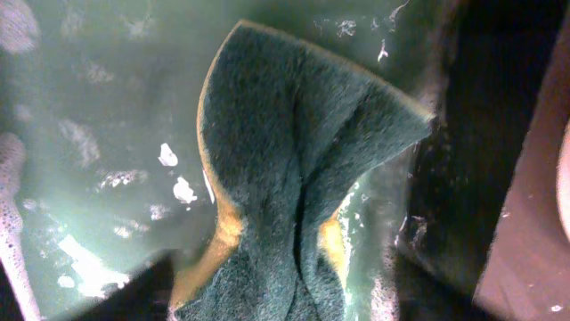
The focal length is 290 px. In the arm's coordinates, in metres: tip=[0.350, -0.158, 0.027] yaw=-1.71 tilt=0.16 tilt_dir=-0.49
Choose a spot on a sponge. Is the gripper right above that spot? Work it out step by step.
Sponge: pixel (273, 145)
Going straight down, the gripper lands at: (279, 219)
Offset right in the picture ≈ -0.003 m
Offset up in the picture ≈ 0.039 m
Picture right, in the arm's axes = (cos(yaw), sin(yaw)) = (cos(-1.71), sin(-1.71)) = (-0.139, -0.990)
Picture up, in the arm's axes = (-sin(yaw), cos(yaw)) = (0.990, -0.139)
Move = offset right × picture right + offset up × picture up = -0.003 × (-0.139, -0.990) + 0.039 × (0.990, -0.139) = (0.039, -0.002) m
New position = tip + move = (0.350, -0.158) + (0.039, -0.002) = (0.389, -0.160) m
Length of the move = √(0.039² + (-0.002)²) = 0.039 m
Lined up (within 0.02 m)? 0.039 ≥ 0.02, so no
